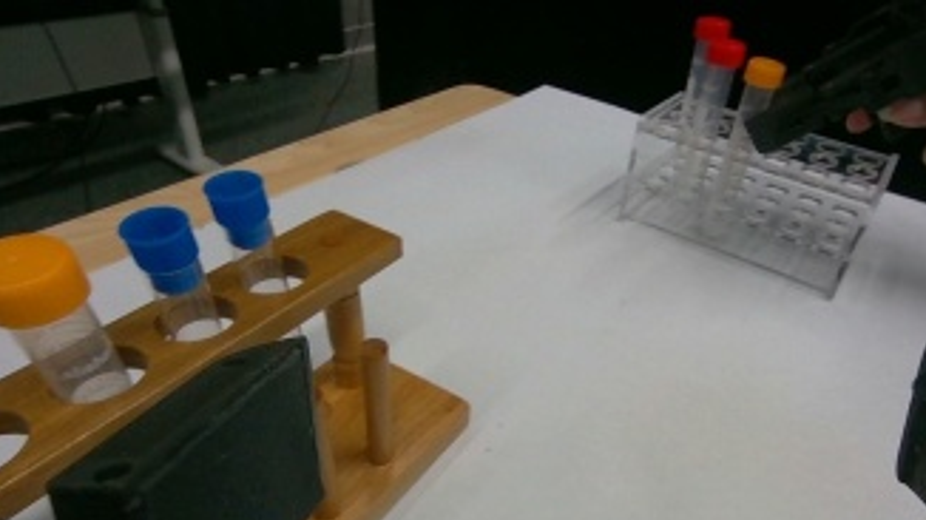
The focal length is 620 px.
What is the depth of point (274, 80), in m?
2.23
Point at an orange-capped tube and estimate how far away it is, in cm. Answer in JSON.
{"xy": [21, 277], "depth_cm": 13.1}
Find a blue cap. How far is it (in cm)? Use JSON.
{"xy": [234, 191], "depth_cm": 17.5}
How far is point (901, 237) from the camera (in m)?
0.47
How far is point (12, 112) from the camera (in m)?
1.67
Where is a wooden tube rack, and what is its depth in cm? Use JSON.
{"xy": [376, 433], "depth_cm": 22.6}
